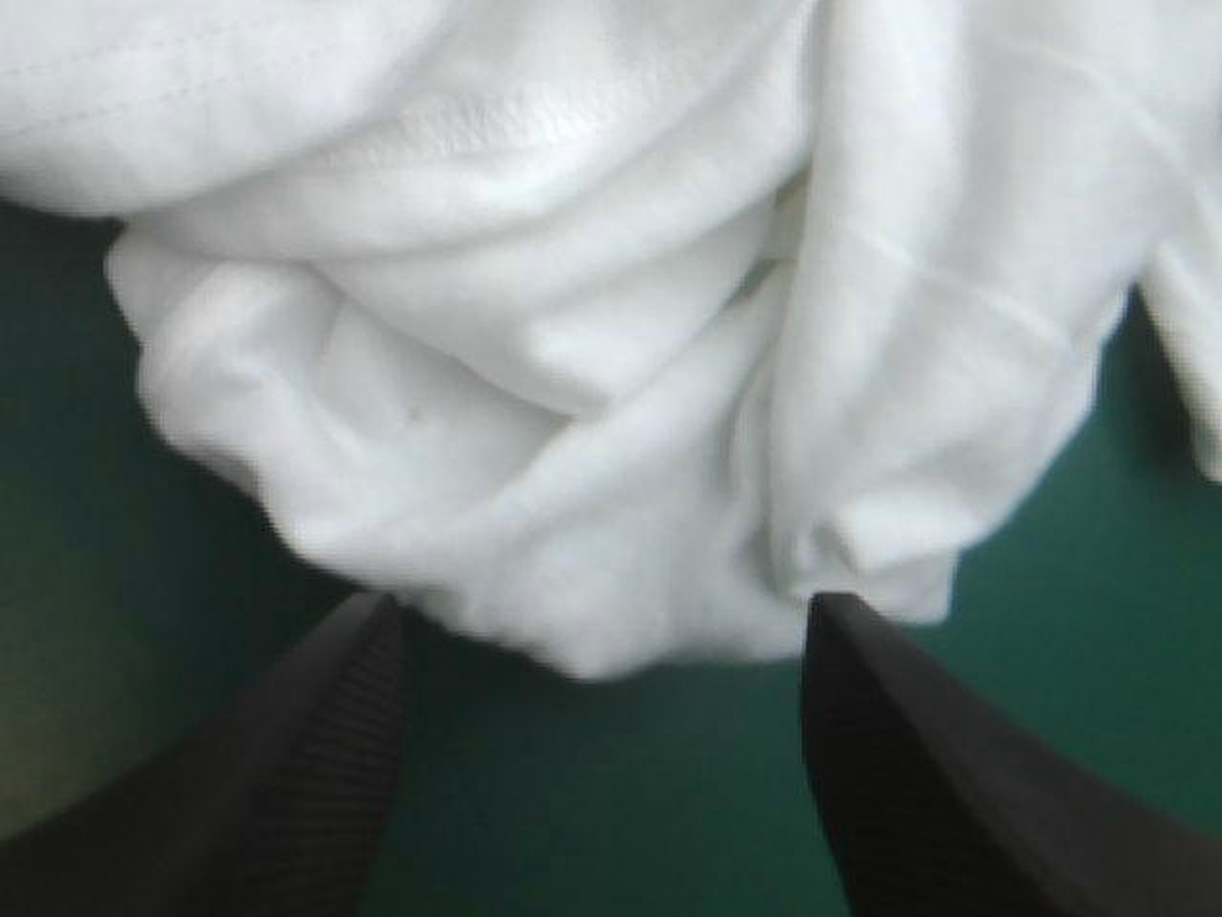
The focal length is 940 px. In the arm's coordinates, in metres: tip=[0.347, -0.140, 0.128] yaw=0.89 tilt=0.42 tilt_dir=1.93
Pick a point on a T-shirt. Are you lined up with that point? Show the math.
T-shirt: pixel (611, 325)
Going straight down, the gripper lands at: (565, 603)
Error right in the picture ≈ 0.007 m
Error up in the picture ≈ 0.044 m
Picture right, in the arm's axes = (cos(yaw), sin(yaw)) = (cos(0.89), sin(0.89)) = (0.629, 0.777)
Picture up, in the arm's axes = (-sin(yaw), cos(yaw)) = (-0.777, 0.629)
Move = error right · picture right + error up · picture up = 0.007 · (0.629, 0.777) + 0.044 · (-0.777, 0.629) = (-0.030, 0.033) m
New position = tip + move = (0.347, -0.140) + (-0.030, 0.033) = (0.317, -0.107) m
Length of the move = √((-0.030)² + 0.033²) = 0.045 m
Lined up (within 0.02 m)? 0.045 ≥ 0.02, so no
